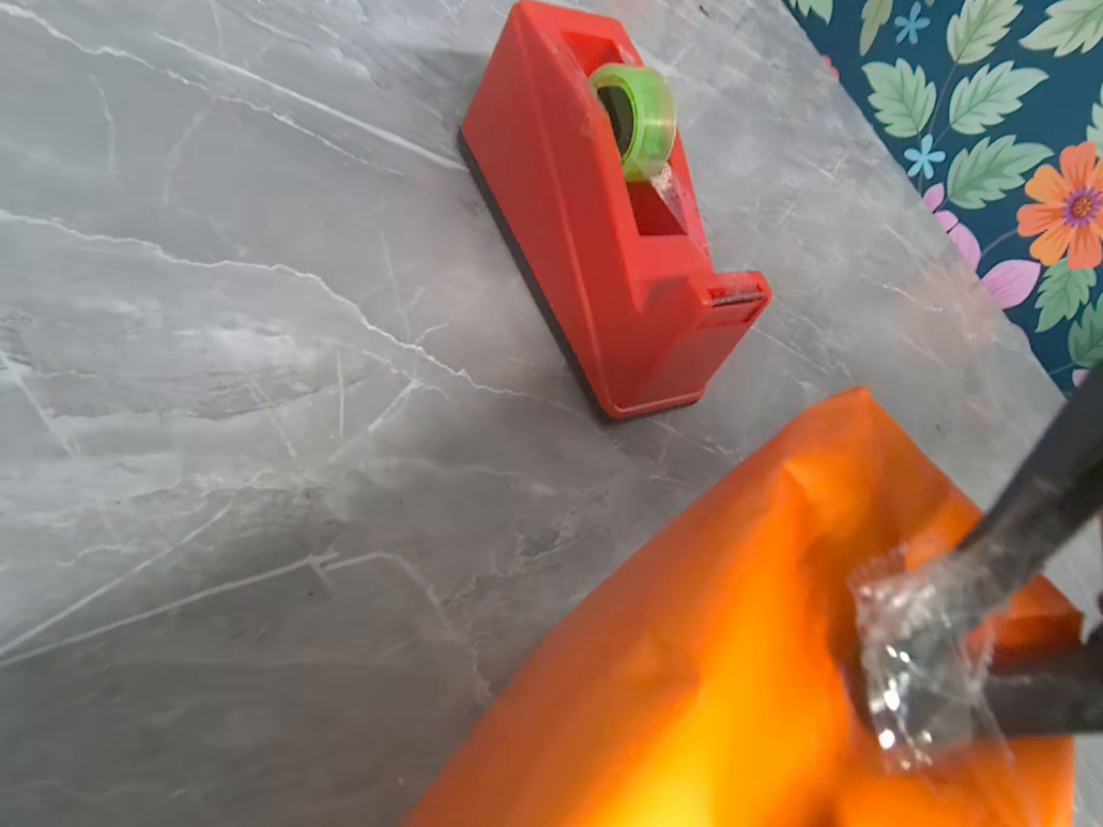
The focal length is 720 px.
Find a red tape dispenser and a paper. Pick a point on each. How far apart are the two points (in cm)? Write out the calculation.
Red tape dispenser: at (615, 212), depth ~ 27.4 cm
Paper: at (637, 800), depth ~ 8.7 cm
Gap in the image plane ~ 13.6 cm
Depth gap = 27.4 - 8.7 = 18.7 cm
Straight-line distance = sqrt(gap in the image plane**2 + depth gap**2) = sqrt(13.6**2 + 18.7**2) = 23.1 cm
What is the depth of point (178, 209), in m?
0.248
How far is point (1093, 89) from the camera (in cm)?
55.6
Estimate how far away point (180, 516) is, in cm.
20.3
